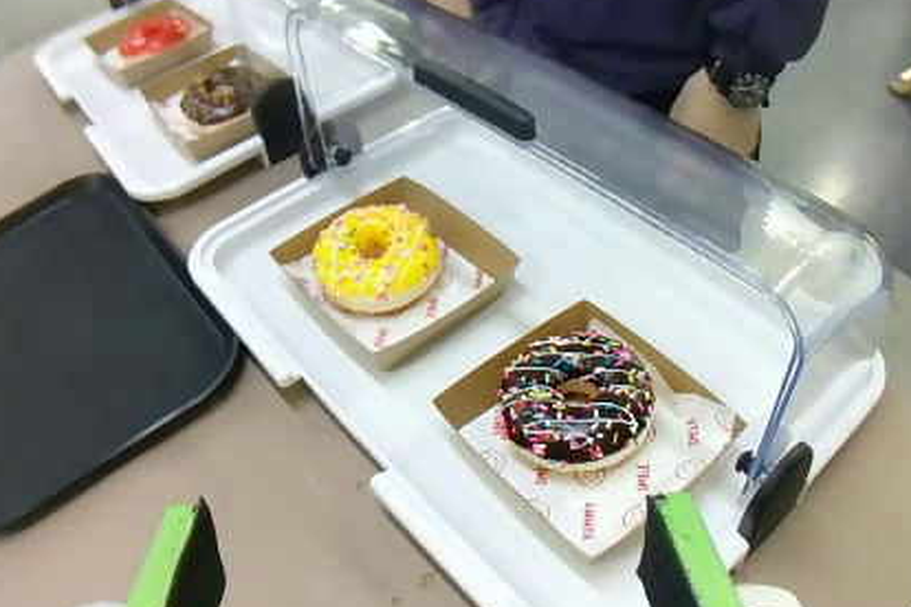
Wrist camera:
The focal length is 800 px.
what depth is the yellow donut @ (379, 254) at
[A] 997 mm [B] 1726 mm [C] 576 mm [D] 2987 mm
[C]
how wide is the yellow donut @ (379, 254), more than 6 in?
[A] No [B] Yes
[A]
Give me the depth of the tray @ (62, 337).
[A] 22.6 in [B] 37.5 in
[A]
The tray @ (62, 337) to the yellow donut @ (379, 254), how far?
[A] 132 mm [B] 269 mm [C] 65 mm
[B]
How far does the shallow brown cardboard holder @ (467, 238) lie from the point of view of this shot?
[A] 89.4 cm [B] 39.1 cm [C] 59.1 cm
[C]
